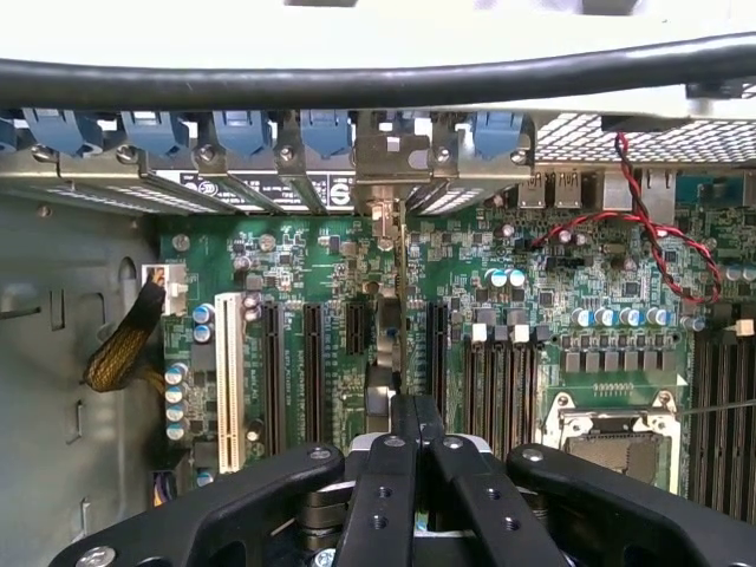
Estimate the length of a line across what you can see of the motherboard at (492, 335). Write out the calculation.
Physical span ≈ 27.8 cm
Edges: (164, 335), (706, 335)
Span in the image = 706 - 164 = 542 px
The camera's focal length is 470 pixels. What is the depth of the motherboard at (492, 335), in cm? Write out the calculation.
Distance = focal length * physical span / span in the image = 470 * 27.8 / 542 = 24.1 cm
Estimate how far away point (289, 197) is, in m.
0.176
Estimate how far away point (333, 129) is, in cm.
10.7
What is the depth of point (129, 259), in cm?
21.2
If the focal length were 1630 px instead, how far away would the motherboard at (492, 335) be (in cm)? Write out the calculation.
Distance = focal length * physical span / span in the image = 1630 * 27.8 / 542 = 83.6 cm
